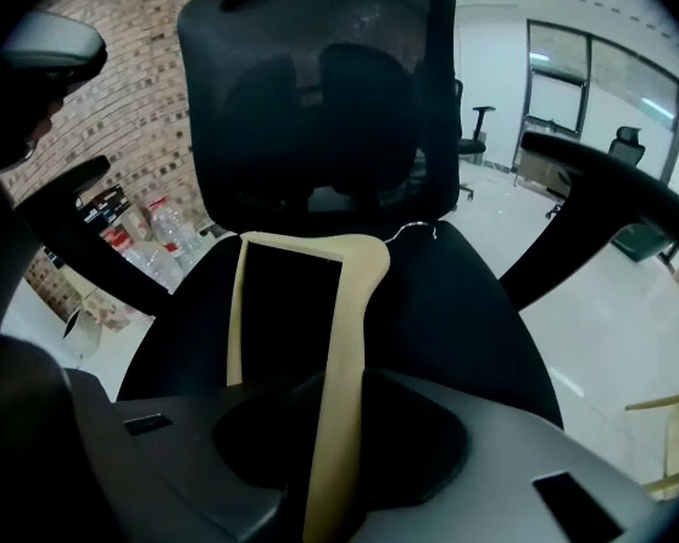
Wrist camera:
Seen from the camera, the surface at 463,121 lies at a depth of 2.85 meters.
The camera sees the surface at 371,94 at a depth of 0.23 meters.
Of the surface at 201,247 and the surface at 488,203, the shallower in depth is the surface at 201,247.
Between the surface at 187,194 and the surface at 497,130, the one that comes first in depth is the surface at 187,194.
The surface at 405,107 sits 0.24 meters from the camera.
